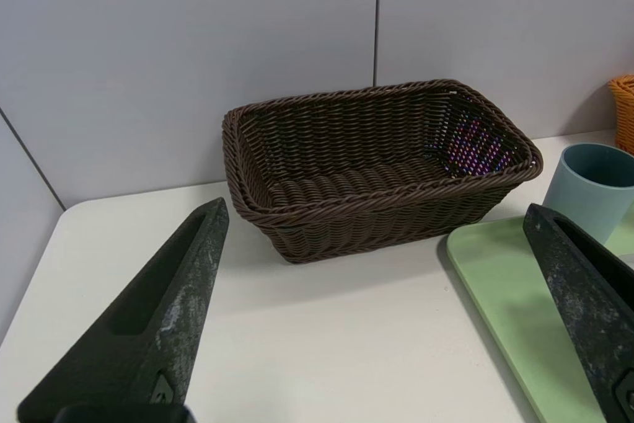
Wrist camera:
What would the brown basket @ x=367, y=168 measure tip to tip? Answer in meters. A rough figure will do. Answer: Somewhere around 0.29 meters.
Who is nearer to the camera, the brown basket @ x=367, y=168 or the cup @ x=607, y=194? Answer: I'd say the cup.
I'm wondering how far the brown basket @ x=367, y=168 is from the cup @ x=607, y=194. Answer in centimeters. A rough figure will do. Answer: About 27 centimeters.
